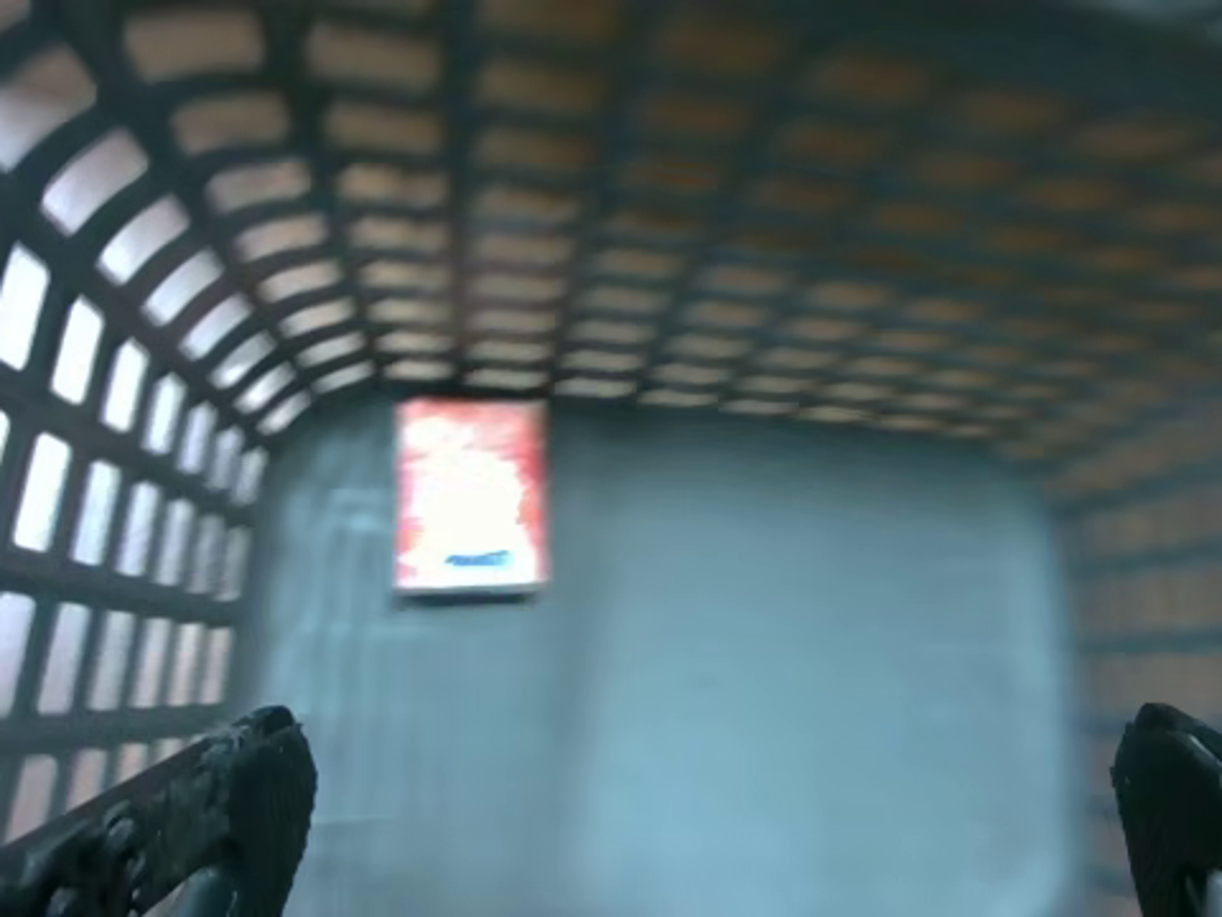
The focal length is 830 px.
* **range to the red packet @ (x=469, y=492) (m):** 0.311
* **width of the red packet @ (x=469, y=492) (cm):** 5.4
